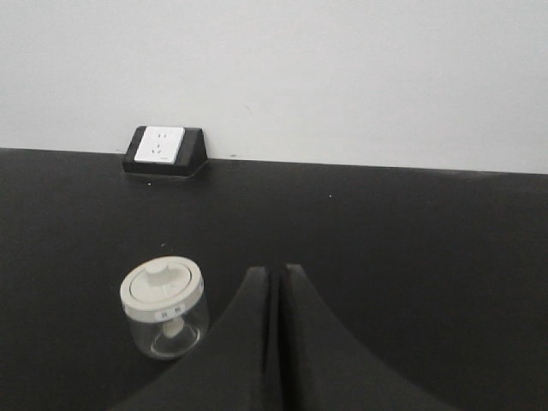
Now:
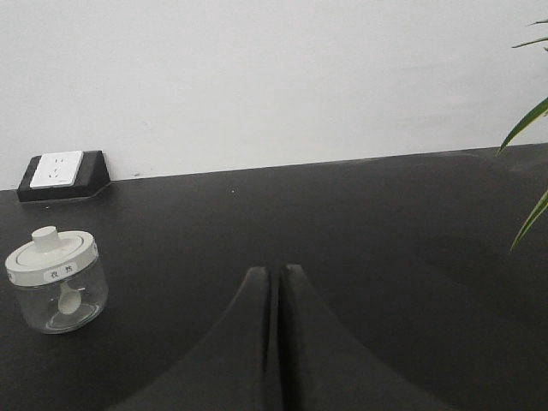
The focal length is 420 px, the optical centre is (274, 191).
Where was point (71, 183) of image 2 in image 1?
[172, 162]
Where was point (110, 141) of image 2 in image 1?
[210, 119]
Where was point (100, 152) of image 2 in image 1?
[200, 131]
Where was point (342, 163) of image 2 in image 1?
[456, 173]
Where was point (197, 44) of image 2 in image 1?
[312, 29]
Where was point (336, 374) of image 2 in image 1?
on the gripper
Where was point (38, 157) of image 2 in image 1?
[143, 128]
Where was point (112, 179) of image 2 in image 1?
[209, 156]
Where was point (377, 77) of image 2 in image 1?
[517, 81]
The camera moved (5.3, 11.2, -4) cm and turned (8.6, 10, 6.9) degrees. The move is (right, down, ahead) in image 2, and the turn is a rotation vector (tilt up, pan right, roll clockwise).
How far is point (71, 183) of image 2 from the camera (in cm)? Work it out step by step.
Same point in image 1: (172, 162)
Lens distortion: small
With the camera's turn undone = (172, 162) rotated by (-8.6, -10, -6.9) degrees = (91, 243)
Shift in y = 243 − 183 = 60 px
Pixels from centre = 243 − 191 = 52 px
Depth = (focal length × move down − pixels from centre × move ahead) ÷ shift = (420 × 11.2 − 52 × (-4)) ÷ 60 = (4704 − (-208)) ÷ 60 = 4912 ÷ 60 = 81.9 cm
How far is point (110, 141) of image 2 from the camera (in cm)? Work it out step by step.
Same point in image 1: (210, 119)
Lens distortion: small
With the camera's turn undone = (210, 119) rotated by (-8.6, -10, -6.9) degrees = (129, 194)
Shift in y = 194 − 141 = 53 px
Pixels from centre = 194 − 191 = 3 px
Depth = (focal length × move down − pixels from centre × move ahead) ÷ shift = (420 × 11.2 − 3 × (-4)) ÷ 53 = (4704 − (-12)) ÷ 53 = 4716 ÷ 53 = 89.0 cm
